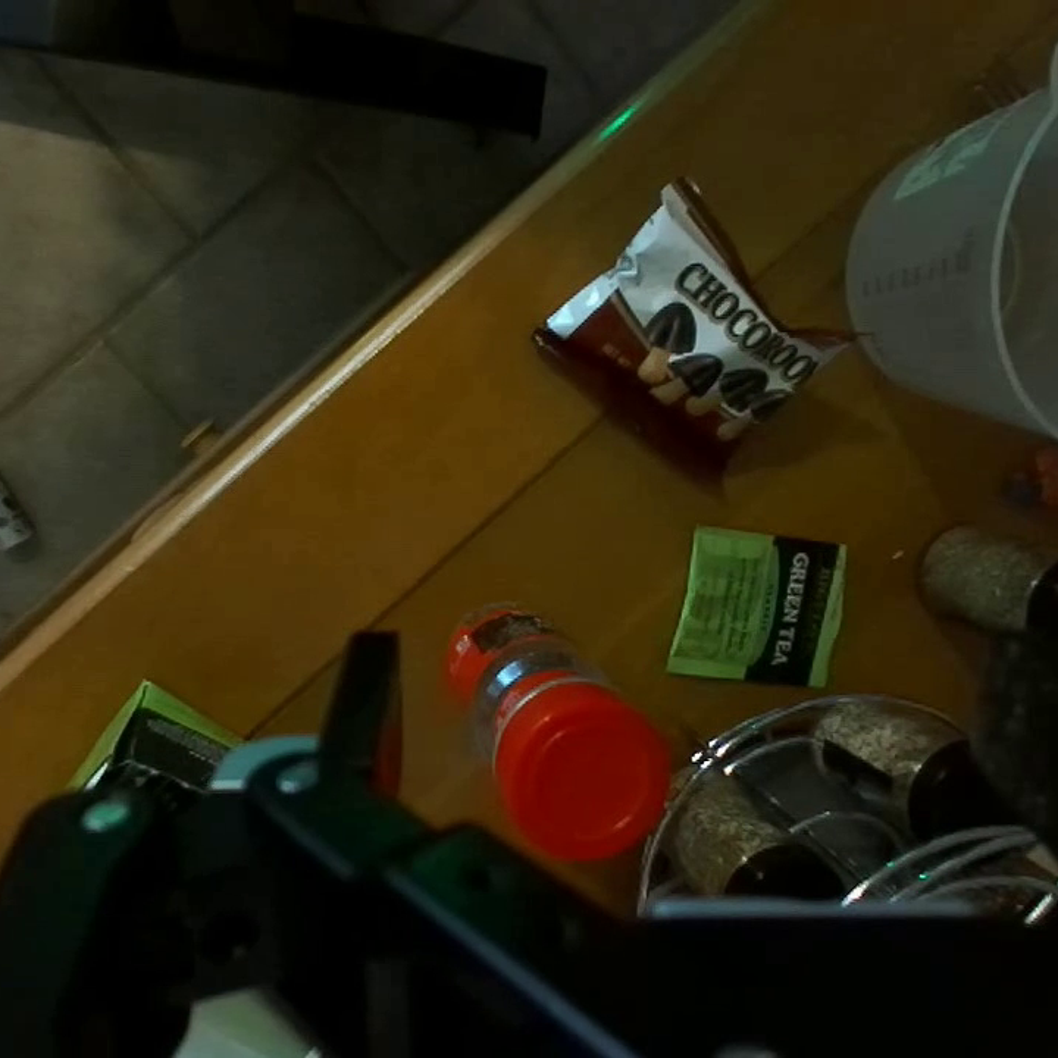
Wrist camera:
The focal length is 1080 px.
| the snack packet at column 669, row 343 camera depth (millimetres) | 419 |
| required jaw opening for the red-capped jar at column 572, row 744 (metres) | 0.050 |
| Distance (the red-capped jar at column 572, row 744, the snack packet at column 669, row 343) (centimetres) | 17.0 |
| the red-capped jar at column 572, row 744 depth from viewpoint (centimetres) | 33.2 |
